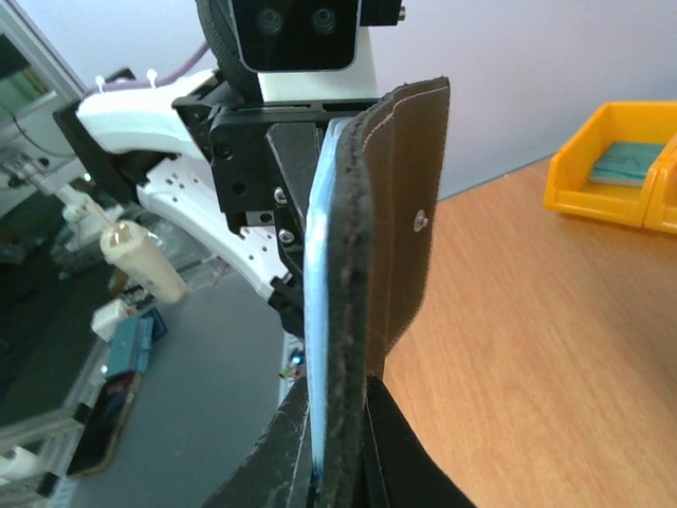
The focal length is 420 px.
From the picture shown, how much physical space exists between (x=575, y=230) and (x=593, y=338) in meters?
0.169

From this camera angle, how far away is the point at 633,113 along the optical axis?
56.0 cm

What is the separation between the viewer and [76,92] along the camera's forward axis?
630 mm

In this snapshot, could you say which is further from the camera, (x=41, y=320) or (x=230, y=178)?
(x=41, y=320)

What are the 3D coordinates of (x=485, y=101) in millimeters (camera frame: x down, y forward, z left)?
(-250, 689, -249)

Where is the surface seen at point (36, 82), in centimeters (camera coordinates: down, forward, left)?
(-28.7, 69.9, 50.8)

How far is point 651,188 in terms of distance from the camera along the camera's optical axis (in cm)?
45.5

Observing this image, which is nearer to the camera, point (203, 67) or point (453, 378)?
point (453, 378)

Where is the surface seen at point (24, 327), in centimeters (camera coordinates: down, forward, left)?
(61.0, 327.8, 247.6)

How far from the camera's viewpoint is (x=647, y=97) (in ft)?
2.291

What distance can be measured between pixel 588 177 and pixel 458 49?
272 mm

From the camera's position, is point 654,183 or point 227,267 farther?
point 227,267

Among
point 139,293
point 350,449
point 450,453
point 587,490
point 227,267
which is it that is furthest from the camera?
point 139,293

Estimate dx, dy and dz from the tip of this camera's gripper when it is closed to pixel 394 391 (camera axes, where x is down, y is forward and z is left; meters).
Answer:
(0.131, 0.392, -0.068)

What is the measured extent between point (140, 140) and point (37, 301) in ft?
13.115

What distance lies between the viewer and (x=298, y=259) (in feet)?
0.569

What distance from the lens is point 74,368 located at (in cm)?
248.5

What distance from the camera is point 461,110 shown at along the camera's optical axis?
69.6 cm

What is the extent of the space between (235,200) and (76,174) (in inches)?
30.24

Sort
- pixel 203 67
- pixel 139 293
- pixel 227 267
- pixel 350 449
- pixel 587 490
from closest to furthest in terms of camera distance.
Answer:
pixel 350 449 → pixel 587 490 → pixel 203 67 → pixel 227 267 → pixel 139 293

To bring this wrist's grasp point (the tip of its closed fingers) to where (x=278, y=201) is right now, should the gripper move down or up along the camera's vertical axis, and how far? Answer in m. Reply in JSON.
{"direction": "up", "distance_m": 0.055}

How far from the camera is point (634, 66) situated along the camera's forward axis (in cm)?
66.5

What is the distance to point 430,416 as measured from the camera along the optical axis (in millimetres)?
446

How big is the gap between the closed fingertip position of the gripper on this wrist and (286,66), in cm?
12.0

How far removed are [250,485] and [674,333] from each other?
1.595 ft

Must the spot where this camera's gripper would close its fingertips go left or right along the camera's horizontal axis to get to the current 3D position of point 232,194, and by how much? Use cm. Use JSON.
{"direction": "left", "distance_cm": 4.8}

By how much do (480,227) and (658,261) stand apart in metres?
0.222
